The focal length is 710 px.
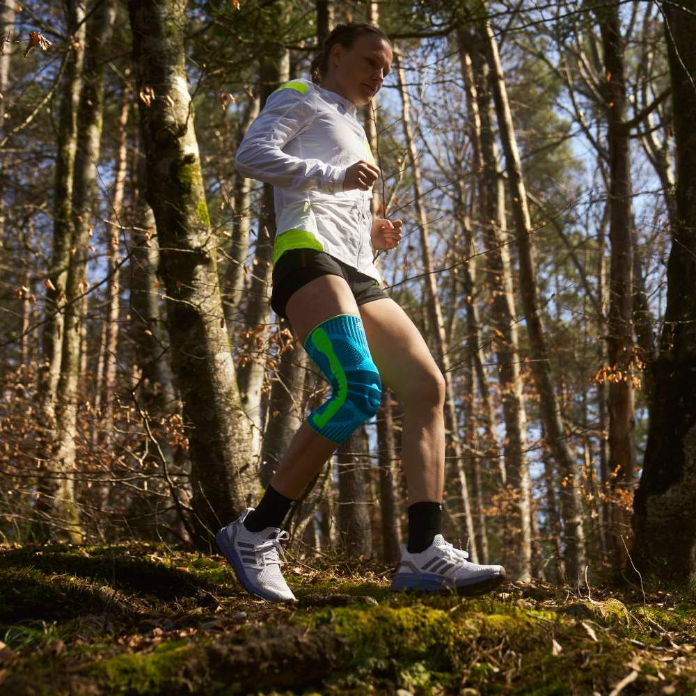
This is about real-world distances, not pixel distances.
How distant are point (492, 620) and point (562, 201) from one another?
59.3 feet

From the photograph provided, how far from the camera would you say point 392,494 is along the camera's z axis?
9.70 metres

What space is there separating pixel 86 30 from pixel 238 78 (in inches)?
128

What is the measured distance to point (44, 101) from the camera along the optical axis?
6555 mm

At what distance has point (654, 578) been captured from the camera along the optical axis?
3.92 meters

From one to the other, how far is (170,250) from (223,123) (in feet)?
23.0

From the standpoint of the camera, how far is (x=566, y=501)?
384 inches

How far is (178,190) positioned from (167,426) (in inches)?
87.1

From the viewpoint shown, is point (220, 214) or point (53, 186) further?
point (53, 186)

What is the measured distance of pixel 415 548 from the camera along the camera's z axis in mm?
2725

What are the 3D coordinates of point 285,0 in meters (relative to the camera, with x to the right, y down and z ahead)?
(-0.75, -4.16, 8.55)

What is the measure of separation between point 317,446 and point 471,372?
13.6 m

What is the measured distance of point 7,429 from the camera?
7164 mm

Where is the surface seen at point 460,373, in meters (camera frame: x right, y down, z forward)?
(2.91, 0.66, 18.50)

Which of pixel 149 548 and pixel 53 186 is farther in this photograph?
pixel 53 186

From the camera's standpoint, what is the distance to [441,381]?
9.46 feet

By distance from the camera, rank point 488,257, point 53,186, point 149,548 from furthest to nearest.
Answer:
point 488,257 > point 53,186 > point 149,548

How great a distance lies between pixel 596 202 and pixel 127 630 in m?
7.71

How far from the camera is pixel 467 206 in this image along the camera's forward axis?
17391 millimetres

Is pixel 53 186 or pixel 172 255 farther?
pixel 53 186

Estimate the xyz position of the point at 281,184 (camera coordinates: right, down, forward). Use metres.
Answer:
(-0.26, -0.65, 2.84)

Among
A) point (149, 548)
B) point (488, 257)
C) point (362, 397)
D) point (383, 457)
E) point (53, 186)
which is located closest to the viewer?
point (362, 397)

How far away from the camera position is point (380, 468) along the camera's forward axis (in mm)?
5484
